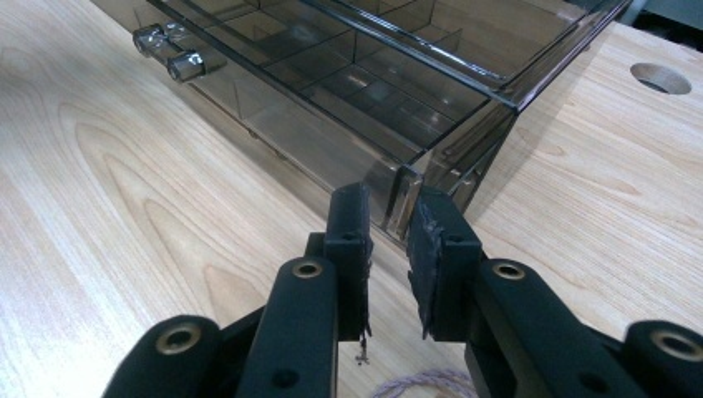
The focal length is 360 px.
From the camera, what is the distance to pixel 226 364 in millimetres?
61

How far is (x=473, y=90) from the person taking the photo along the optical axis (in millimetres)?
96

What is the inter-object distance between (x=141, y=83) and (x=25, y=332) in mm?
183

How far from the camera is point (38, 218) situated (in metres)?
0.19

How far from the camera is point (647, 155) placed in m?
0.26

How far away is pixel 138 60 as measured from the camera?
0.937ft

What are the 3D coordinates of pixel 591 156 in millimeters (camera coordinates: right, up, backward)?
(169, 29, -251)

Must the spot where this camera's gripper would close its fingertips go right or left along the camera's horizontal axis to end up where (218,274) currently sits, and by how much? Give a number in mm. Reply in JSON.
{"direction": "left", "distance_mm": 75}

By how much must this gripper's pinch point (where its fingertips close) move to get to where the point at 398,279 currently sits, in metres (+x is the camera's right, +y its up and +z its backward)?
(0.016, -0.035, -0.072)

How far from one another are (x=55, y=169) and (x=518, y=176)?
28.5 centimetres

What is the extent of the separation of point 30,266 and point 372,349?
17.1cm

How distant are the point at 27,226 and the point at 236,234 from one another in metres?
0.11

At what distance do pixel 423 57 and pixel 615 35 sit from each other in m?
0.39

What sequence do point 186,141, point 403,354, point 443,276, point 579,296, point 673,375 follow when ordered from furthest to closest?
point 186,141
point 579,296
point 403,354
point 443,276
point 673,375

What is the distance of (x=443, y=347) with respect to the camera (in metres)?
0.17

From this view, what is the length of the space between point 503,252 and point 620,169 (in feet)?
0.40

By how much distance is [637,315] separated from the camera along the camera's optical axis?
0.18 meters

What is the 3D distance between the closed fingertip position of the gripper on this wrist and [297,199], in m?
0.11

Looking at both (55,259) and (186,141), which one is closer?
(55,259)

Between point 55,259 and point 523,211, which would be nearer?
point 55,259

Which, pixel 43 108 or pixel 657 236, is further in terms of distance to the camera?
pixel 43 108

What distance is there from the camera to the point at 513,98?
0.11 meters

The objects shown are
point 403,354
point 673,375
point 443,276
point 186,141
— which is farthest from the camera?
point 186,141

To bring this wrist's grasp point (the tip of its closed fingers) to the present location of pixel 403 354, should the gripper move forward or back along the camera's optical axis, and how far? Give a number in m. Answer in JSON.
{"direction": "forward", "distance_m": 0.050}

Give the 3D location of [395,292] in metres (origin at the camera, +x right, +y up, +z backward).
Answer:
(0.022, -0.047, -0.180)

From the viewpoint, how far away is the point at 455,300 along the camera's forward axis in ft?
0.26

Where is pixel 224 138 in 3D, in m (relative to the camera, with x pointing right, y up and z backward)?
(-0.083, 0.040, -0.238)
